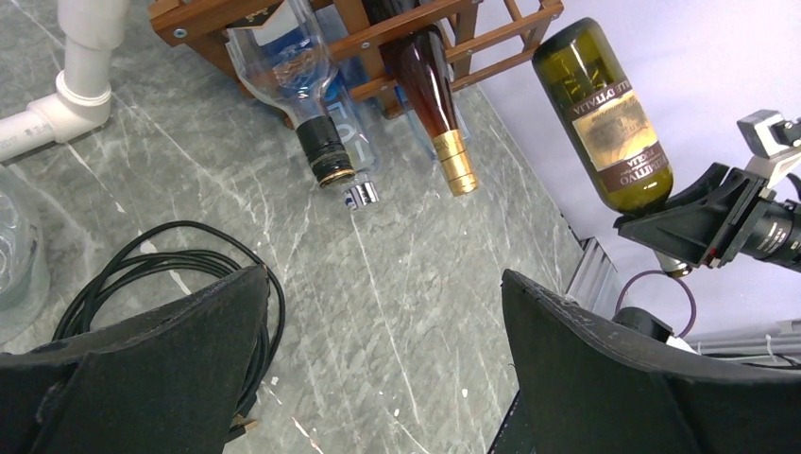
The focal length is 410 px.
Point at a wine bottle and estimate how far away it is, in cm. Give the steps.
Location: (576, 65)
Edge pixels: (559, 32), (651, 210)
Size in the image = √((651 - 559)² + (210 - 32)²) = 200 px
Actual size ≈ 20.6 cm
Depth = focal length × actual size / size in the image = 410 × 20.6 / 200 = 42.2 cm
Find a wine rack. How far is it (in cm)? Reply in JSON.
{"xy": [187, 21], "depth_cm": 24.6}
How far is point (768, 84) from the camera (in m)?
0.561
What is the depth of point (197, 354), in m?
0.098
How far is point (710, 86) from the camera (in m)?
0.597
